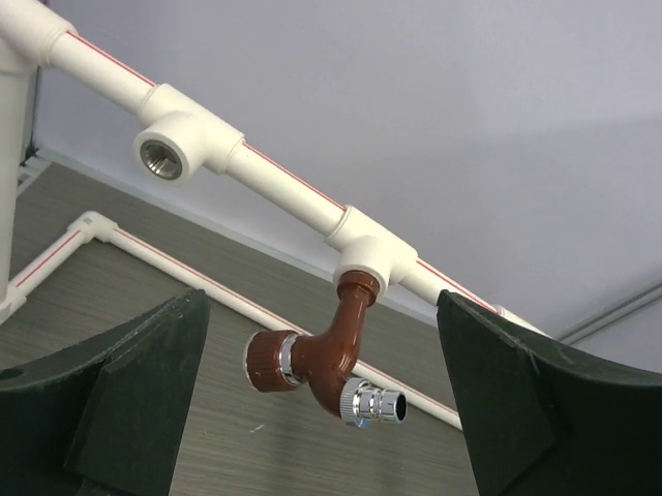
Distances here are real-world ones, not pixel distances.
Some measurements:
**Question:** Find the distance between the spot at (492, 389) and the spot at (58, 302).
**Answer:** They're about 58.0 centimetres apart.

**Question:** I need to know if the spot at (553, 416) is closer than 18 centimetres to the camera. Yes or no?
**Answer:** yes

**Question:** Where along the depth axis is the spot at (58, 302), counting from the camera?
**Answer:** Roughly 52.3 centimetres from the viewpoint.

